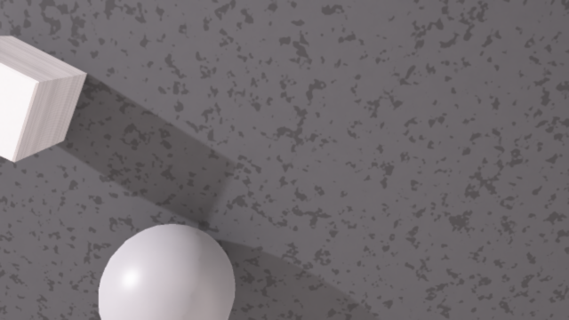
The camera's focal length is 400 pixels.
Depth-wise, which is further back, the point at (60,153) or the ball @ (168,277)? The point at (60,153)
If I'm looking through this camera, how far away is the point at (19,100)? 14.6 cm
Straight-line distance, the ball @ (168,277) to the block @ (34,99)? 8.2 cm
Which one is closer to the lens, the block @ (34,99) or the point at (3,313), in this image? The block @ (34,99)
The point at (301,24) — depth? 16.6 cm
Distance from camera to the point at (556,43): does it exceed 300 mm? No
